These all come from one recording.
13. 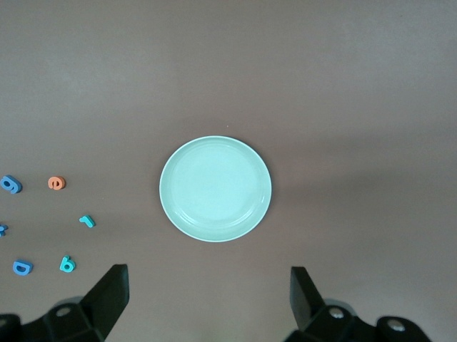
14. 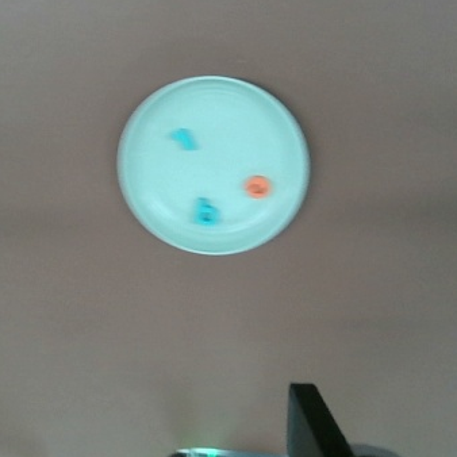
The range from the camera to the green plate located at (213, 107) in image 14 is 0.55 m.
